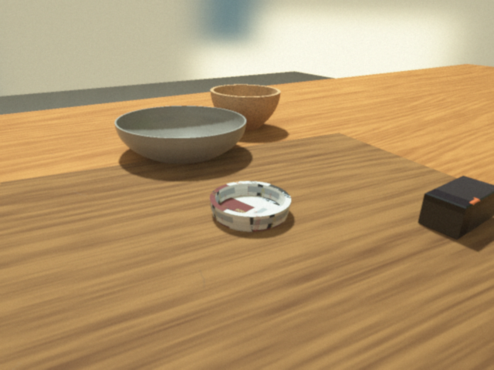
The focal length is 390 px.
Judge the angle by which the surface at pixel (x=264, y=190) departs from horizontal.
82 deg.
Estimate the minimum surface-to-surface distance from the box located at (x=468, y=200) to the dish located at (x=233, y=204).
85 mm.
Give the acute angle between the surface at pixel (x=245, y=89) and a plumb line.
7 deg.
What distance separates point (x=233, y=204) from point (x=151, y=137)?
98 mm.
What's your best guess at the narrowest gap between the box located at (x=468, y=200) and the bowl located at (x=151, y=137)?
164 mm.
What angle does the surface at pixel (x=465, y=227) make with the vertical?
1 deg.
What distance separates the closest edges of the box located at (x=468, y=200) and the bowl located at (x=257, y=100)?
215 mm.
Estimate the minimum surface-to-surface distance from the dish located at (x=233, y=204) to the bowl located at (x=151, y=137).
57 mm.
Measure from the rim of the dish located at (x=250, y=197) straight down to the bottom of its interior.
9 mm.
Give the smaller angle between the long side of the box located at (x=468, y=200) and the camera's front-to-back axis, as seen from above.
51 deg.
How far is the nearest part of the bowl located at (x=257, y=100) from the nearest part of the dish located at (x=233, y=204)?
157 mm.
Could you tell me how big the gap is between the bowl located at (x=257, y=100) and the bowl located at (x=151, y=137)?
10 mm.
